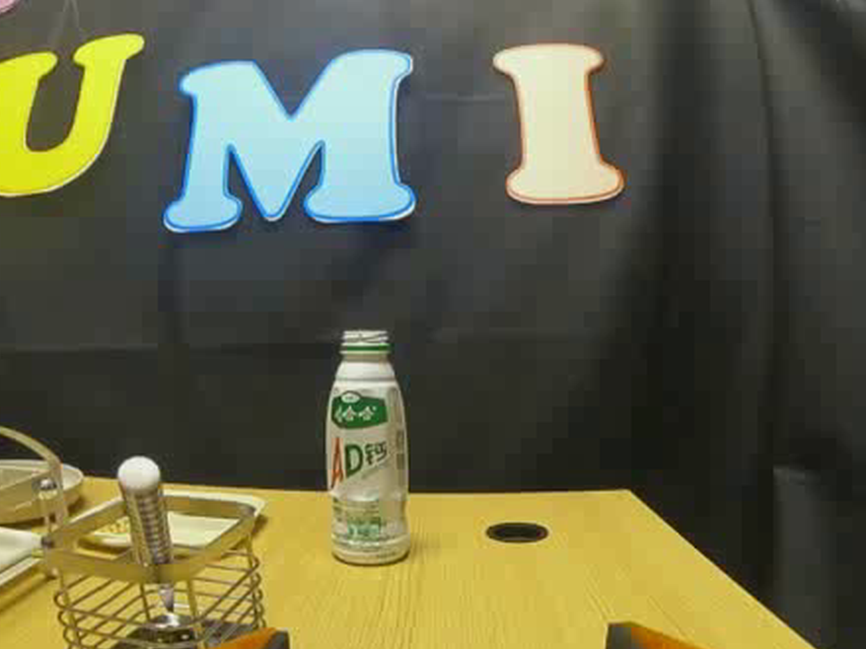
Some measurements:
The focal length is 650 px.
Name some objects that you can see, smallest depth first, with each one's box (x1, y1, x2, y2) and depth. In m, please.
- white green bottle: [325, 329, 410, 564], 0.468 m
- blue letter M: [164, 49, 416, 233], 0.814 m

